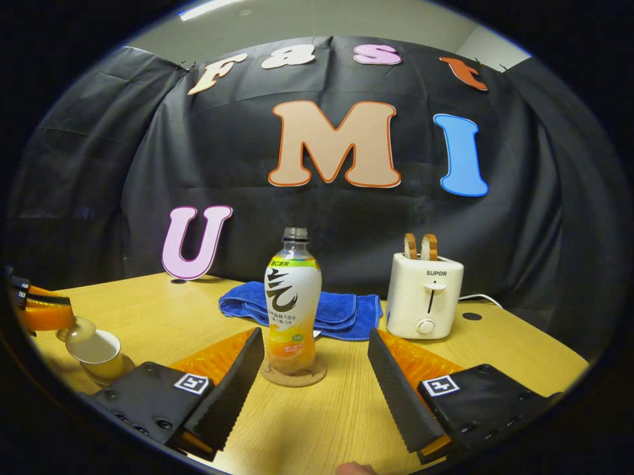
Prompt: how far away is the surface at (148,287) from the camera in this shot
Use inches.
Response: Roughly 16.1 in.

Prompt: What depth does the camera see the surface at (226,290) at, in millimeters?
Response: Looks like 477 mm.

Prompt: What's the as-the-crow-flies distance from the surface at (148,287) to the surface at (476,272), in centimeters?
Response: I'd say 83.2 cm.

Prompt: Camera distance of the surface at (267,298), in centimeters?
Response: Around 17.8 cm.

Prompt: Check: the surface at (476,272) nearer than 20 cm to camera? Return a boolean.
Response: false

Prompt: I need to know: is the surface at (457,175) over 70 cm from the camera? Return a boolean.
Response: false

